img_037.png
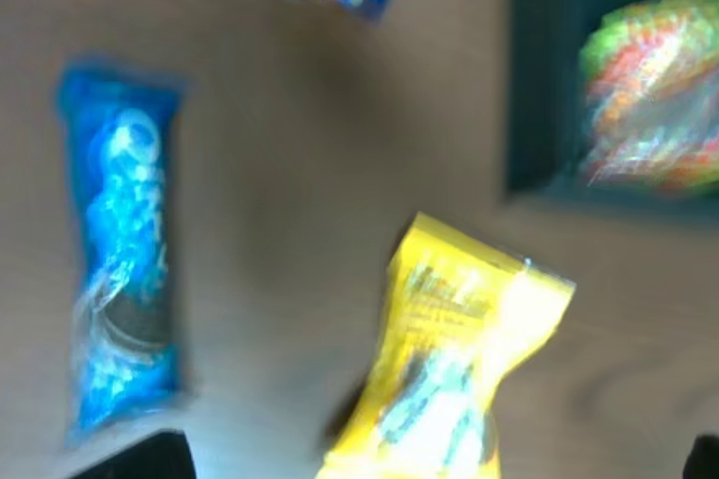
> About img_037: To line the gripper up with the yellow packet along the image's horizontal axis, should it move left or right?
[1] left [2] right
2
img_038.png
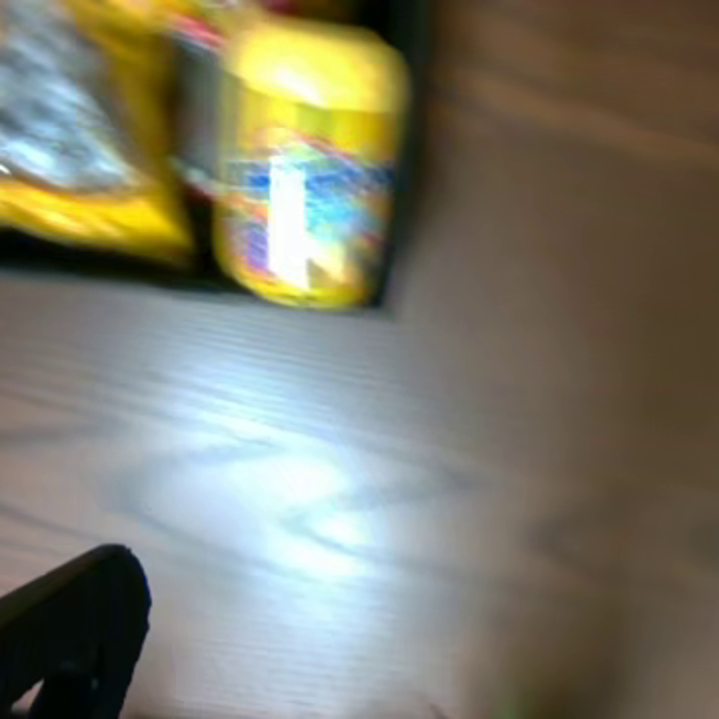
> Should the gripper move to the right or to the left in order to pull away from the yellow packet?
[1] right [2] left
1
